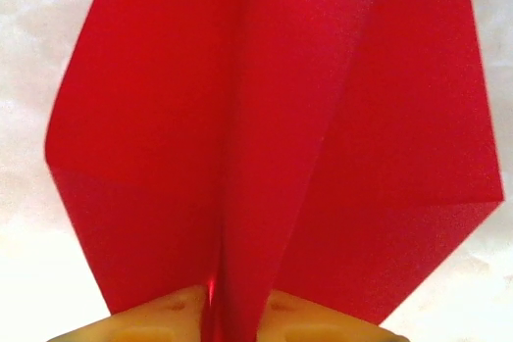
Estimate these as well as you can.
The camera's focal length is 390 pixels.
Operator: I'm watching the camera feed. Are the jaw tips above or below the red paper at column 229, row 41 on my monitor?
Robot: In the picture, the jaw tips are below the red paper at column 229, row 41.
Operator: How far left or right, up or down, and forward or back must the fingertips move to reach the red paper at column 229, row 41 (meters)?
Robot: Travel 0.000m left, 0.059m up and 0.019m forward.
